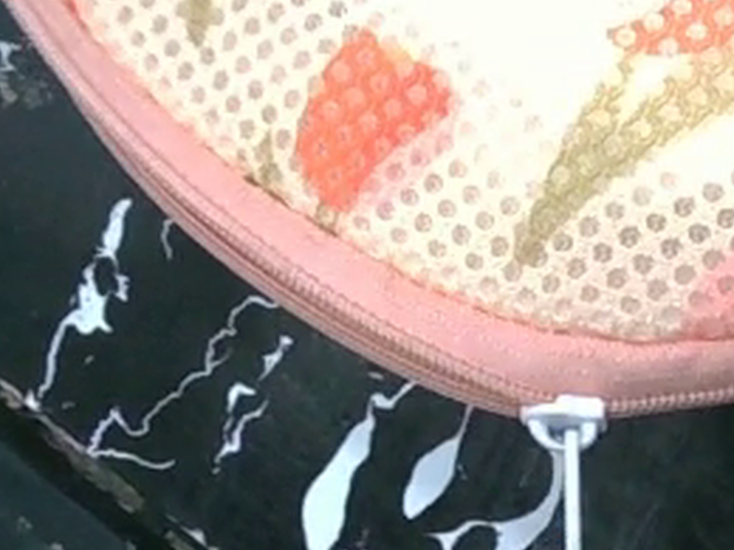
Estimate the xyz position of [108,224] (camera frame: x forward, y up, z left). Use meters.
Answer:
(0.243, 0.008, 0.045)

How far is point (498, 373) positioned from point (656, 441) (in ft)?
0.155

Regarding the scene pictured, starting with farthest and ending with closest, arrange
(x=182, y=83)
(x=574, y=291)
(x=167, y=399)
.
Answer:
(x=167, y=399)
(x=182, y=83)
(x=574, y=291)

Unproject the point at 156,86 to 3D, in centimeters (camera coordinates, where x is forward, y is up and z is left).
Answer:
(15.9, 2.2, 2.4)

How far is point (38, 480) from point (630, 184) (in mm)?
156

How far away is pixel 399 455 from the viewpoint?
20.3 cm

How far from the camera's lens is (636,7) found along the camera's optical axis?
137 millimetres

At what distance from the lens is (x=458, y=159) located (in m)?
0.142

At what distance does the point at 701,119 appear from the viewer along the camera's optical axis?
13.2 centimetres

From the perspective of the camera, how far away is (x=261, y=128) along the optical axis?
0.153 metres

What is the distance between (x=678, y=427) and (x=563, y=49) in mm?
65

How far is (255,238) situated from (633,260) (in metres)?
0.045

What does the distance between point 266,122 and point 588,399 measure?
0.050 m

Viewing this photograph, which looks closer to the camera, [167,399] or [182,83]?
[182,83]

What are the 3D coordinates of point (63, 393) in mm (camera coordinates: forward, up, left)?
(245, -23, 55)

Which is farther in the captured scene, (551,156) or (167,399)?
(167,399)

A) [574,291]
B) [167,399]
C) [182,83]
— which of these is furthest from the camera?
[167,399]

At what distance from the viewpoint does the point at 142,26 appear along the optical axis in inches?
6.33

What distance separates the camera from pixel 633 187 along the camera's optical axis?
0.440ft

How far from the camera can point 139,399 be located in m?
0.235

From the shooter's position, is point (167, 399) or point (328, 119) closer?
point (328, 119)

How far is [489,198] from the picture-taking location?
0.461 ft

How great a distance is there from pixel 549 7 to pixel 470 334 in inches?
1.48
